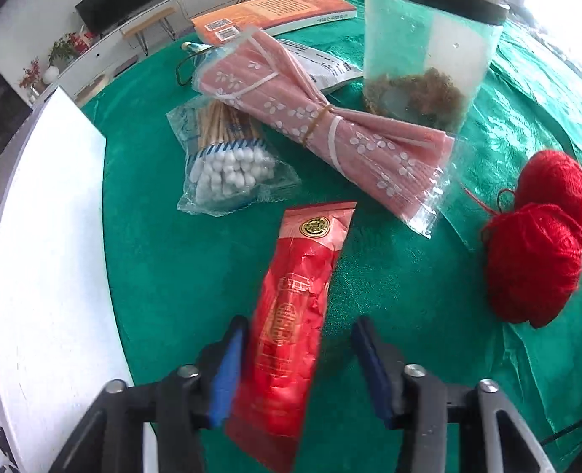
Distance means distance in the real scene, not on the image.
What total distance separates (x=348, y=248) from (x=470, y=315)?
3.23 inches

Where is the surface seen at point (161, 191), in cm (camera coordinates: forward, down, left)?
(18.5, -3.7, 10.1)

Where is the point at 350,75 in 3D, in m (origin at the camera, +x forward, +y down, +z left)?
(0.188, -0.139, -0.049)

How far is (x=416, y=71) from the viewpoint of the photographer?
0.128m

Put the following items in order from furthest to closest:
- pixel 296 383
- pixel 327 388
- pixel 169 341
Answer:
pixel 169 341
pixel 327 388
pixel 296 383

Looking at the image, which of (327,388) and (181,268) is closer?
(327,388)

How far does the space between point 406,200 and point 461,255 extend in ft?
0.174

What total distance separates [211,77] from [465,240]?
210mm

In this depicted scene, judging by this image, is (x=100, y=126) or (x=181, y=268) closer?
(x=181, y=268)

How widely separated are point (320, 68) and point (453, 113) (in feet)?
0.375

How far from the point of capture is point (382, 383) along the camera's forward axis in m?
0.068

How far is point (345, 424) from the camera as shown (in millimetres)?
107

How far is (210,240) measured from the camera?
0.524 ft

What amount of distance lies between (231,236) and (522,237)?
0.162 metres

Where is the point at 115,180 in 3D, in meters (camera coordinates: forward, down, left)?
(0.203, -0.056, 0.166)

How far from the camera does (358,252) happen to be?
141 mm

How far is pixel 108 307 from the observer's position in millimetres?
137

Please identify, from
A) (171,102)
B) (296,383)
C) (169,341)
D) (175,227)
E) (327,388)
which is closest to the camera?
(296,383)

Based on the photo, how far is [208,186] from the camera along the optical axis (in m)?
0.152

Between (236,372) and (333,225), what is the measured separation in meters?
0.073

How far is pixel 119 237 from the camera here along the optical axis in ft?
0.575

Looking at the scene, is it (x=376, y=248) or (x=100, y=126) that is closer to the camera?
(x=376, y=248)

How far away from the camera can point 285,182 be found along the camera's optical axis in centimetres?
16.0
